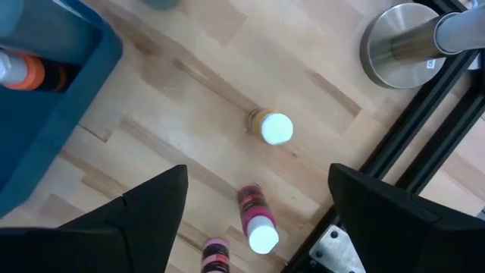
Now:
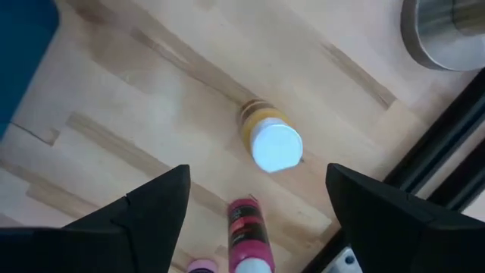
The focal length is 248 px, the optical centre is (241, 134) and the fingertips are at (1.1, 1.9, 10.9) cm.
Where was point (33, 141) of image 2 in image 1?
[92, 138]
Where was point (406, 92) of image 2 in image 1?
[368, 104]
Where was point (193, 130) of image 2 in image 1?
[212, 132]
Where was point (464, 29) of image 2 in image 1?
[402, 60]
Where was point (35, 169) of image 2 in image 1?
[90, 161]
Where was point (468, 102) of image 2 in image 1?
[413, 111]
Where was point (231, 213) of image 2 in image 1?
[240, 197]
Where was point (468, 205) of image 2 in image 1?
[423, 187]
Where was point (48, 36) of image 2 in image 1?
[115, 61]
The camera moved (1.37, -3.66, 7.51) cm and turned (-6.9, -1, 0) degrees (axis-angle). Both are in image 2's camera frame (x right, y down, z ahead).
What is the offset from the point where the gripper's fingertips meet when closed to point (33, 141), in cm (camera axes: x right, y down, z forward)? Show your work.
Match in image 1: (92, 138)
Lens distortion: small
Corrected for the turn = (92, 138) rotated by (6.9, 1, 0) degrees = (97, 108)
Shift in x = 97 − 33 = 64 px
Pixels from centre = 97 − 241 = -144 px
Depth = (focal length × move right − pixels from centre × move ahead) ÷ shift = (248 × 1.37 − (-144) × 7.51) ÷ 64 = (339.76 − (-1081.44)) ÷ 64 = 1421.2 ÷ 64 = 22.2 cm
Right of the camera ≈ -18.9 cm
Down from the camera ≈ 0.6 cm
Offset = (right, down, depth) − fingertips = (-18.9, 0.6, 22.2) − (1.1, 1.9, 10.9) = (-20.0, -1.3, 11.3) cm
Between the fingers? no
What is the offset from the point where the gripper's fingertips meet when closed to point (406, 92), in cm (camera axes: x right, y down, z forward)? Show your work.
Match in image 1: (368, 104)
Lens distortion: small
Corrected for the turn = (368, 104) rotated by (6.9, 1, 0) degrees = (376, 73)
Shift in x = 376 − 406 = -30 px
Pixels from centre = 376 − 241 = 135 px
Depth = (focal length × move right − pixels from centre × move ahead) ÷ shift = (248 × 1.37 − 135 × 7.51) ÷ (-30) = (339.76 − 1013.85) ÷ (-30) = -674.09 ÷ (-30) = 22.5 cm
Right of the camera ≈ 15.1 cm
Down from the camera ≈ -3.9 cm
Offset = (right, down, depth) − fingertips = (15.1, -3.9, 22.5) − (1.1, 1.9, 10.9) = (14.0, -5.8, 11.6) cm
Between the fingers? no
